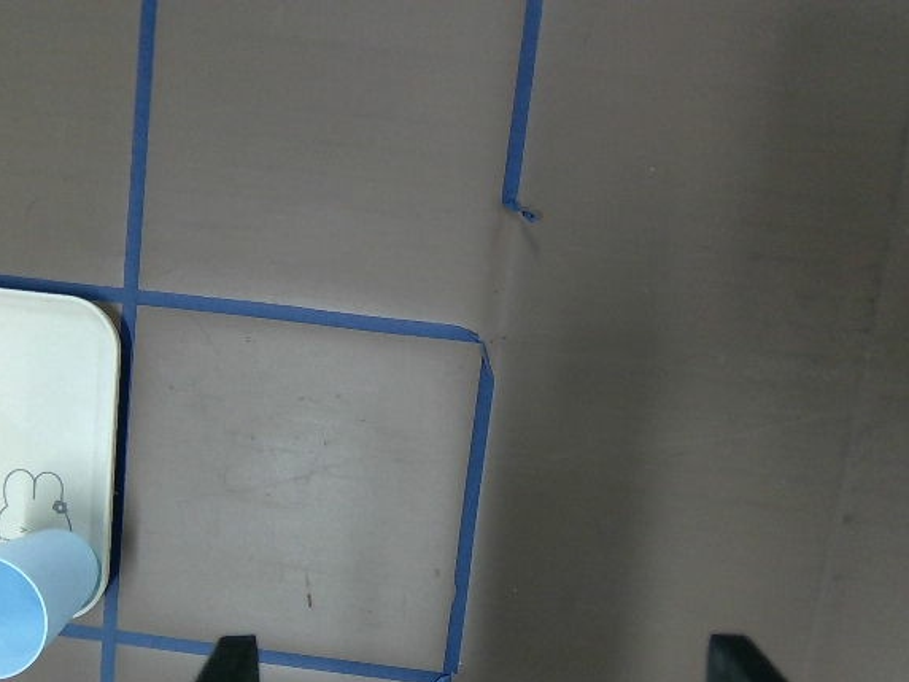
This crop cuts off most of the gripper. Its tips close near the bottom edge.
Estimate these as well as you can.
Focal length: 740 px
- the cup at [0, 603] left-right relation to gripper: left
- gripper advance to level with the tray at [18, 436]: 33.8 cm
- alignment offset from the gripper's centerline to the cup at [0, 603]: 29.7 cm to the left, 12.1 cm down
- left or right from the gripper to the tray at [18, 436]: left
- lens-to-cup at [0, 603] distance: 48.1 cm
